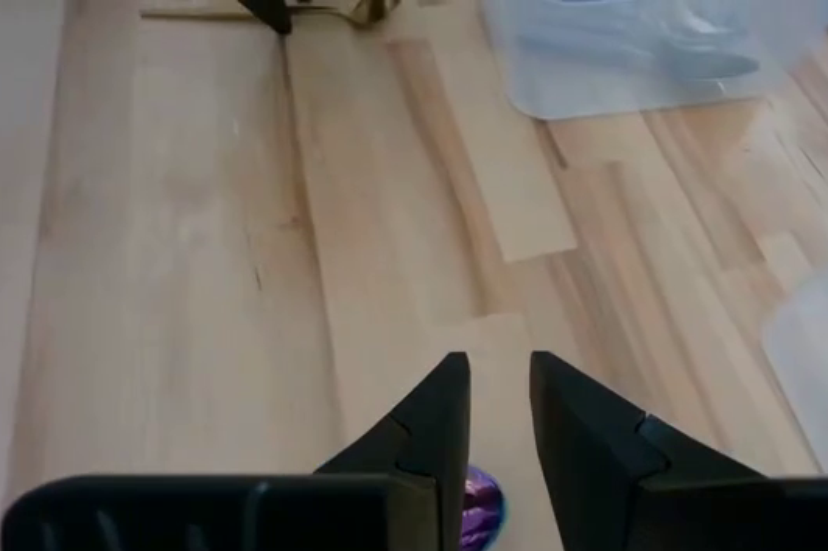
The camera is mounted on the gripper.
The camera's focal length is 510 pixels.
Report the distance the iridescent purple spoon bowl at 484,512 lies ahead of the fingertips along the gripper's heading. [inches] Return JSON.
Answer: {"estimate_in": 1.8}
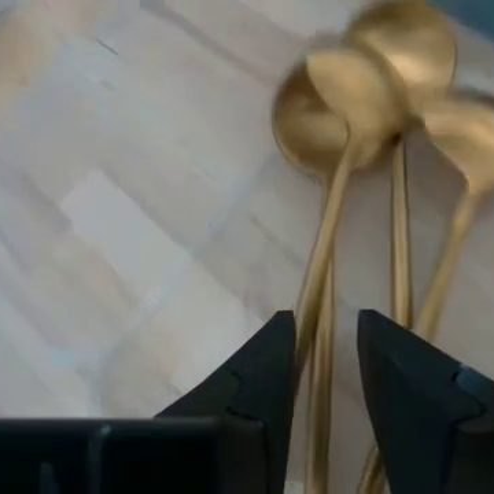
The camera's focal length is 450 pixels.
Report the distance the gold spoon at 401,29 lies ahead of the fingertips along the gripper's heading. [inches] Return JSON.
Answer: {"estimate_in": 2.3}
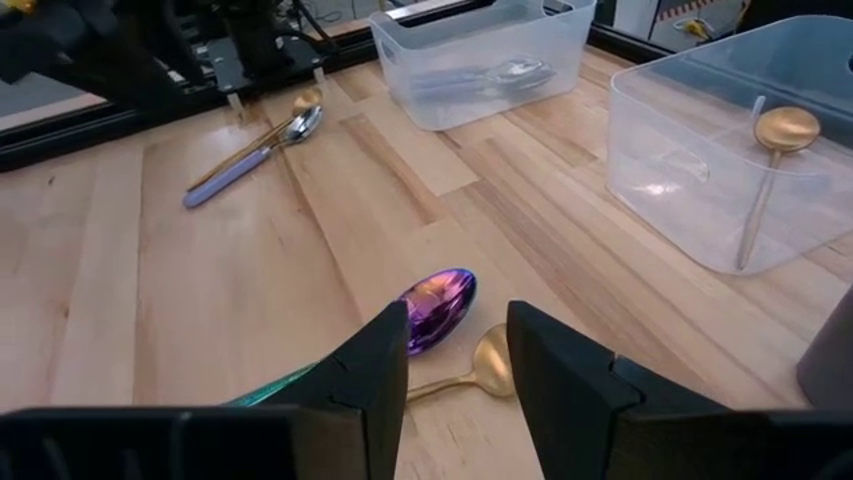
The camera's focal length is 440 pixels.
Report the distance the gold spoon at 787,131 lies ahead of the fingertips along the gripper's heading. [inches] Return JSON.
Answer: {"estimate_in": 9.3}
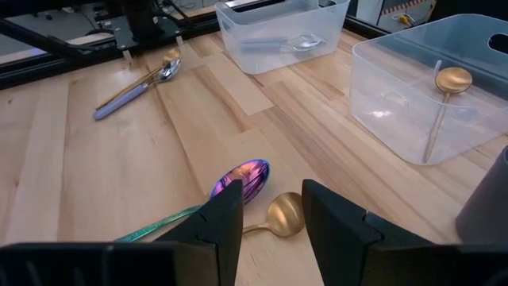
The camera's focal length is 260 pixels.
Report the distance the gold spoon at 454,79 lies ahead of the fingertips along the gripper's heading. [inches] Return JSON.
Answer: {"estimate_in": 9.7}
